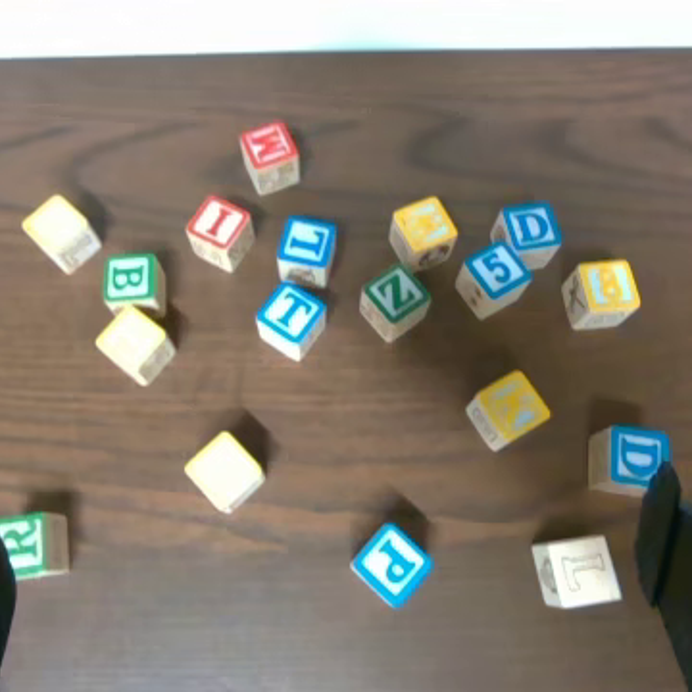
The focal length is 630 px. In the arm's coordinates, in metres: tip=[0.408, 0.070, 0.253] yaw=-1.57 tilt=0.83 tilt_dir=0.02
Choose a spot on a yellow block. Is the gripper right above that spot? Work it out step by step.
Yellow block: pixel (223, 469)
Where the gripper would land: (322, 597)
Gap right in the picture ≈ -0.052 m
Gap up in the picture ≈ 0.062 m
Picture right, in the arm's axes = (cos(yaw), sin(yaw)) = (cos(-1.57), sin(-1.57)) = (0.001, -1.000)
Picture up, in the arm's axes = (-sin(yaw), cos(yaw)) = (1.000, 0.001)
Move = gap right × picture right + gap up × picture up = -0.052 × (0.001, -1.000) + 0.062 × (1.000, 0.001) = (0.062, 0.052) m
Target = tip + move = (0.408, 0.070) + (0.062, 0.052) = (0.470, 0.122) m
Length of the move = √(0.062² + 0.052²) = 0.081 m
Lined up (within 0.02 m)? 0.081 ≥ 0.02, so no
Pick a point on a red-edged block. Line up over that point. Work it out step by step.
Red-edged block: pixel (218, 227)
Where the gripper would land: (322, 597)
Gap right in the picture ≈ -0.063 m
Gap up in the picture ≈ 0.206 m
Picture right, in the arm's axes = (cos(yaw), sin(yaw)) = (cos(-1.57), sin(-1.57)) = (0.001, -1.000)
Picture up, in the arm's axes = (-sin(yaw), cos(yaw)) = (1.000, 0.001)
Move = gap right × picture right + gap up × picture up = -0.063 × (0.001, -1.000) + 0.206 × (1.000, 0.001) = (0.206, 0.063) m
Target = tip + move = (0.408, 0.070) + (0.206, 0.063) = (0.614, 0.133) m
Length of the move = √(0.206² + 0.063²) = 0.215 m
Lined up before the move (within 0.02 m)? 0.215 ≥ 0.02, so no
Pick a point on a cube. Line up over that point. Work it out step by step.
Cube: pixel (393, 564)
Where the gripper would land: (322, 597)
Gap right in the picture ≈ 0.035 m
Gap up in the picture ≈ 0.016 m
Picture right, in the arm's axes = (cos(yaw), sin(yaw)) = (cos(-1.57), sin(-1.57)) = (0.001, -1.000)
Picture up, in the arm's axes = (-sin(yaw), cos(yaw)) = (1.000, 0.001)
Move = gap right × picture right + gap up × picture up = 0.035 × (0.001, -1.000) + 0.016 × (1.000, 0.001) = (0.016, -0.035) m
Target = tip + move = (0.408, 0.070) + (0.016, -0.035) = (0.424, 0.035) m
Length of the move = √(0.016² + (-0.035)²) = 0.038 m
Lined up before the move (within 0.02 m)? 0.038 ≥ 0.02, so no
